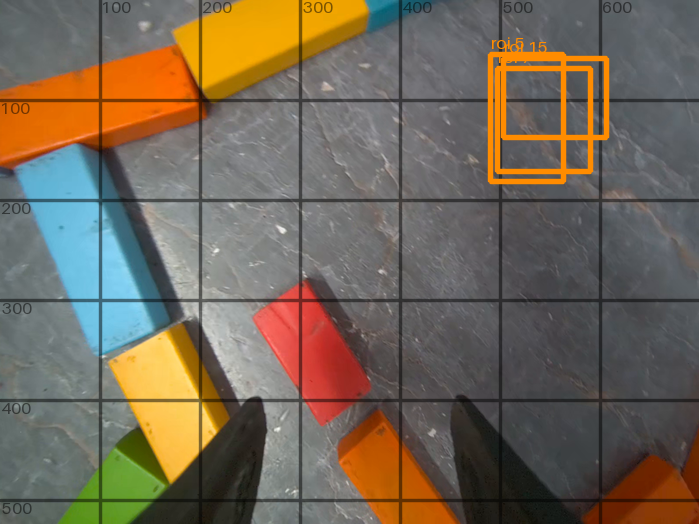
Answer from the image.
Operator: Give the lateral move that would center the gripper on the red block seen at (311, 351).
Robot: Probably 0.9 in to the left.
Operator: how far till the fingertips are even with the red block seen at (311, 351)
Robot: The red block seen at (311, 351): 1.8 in.
